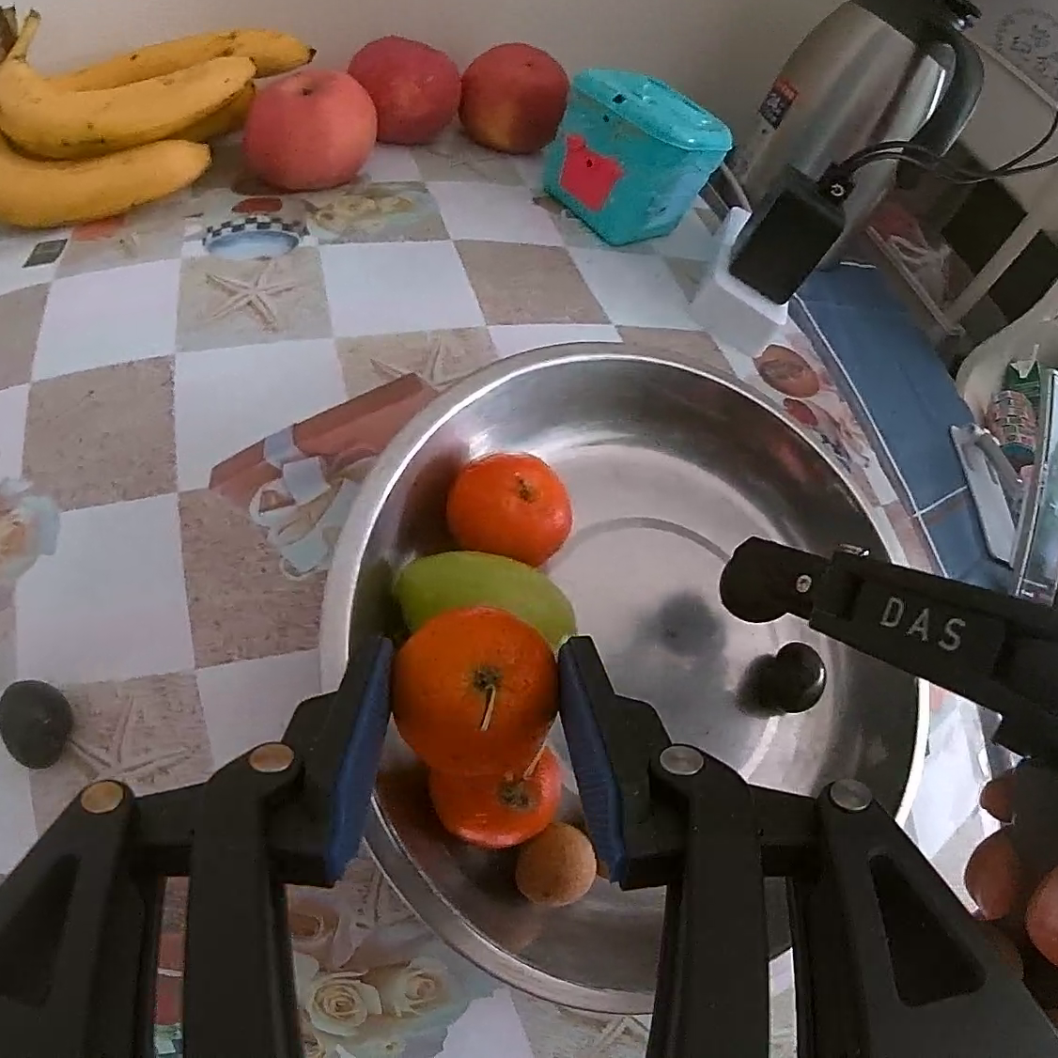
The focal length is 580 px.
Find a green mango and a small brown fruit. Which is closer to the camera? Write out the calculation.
Green mango: at (458, 583), depth ≈ 16.0 cm
Small brown fruit: at (554, 863), depth ≈ 13.6 cm
Depths: 13.6 < 16.0
Answer: small brown fruit
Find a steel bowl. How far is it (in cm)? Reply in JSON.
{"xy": [646, 377], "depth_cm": 22.1}
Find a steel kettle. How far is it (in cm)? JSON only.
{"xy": [873, 82], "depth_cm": 25.0}
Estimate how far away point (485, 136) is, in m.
0.327
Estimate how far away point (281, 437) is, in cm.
20.3
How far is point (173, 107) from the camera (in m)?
0.215
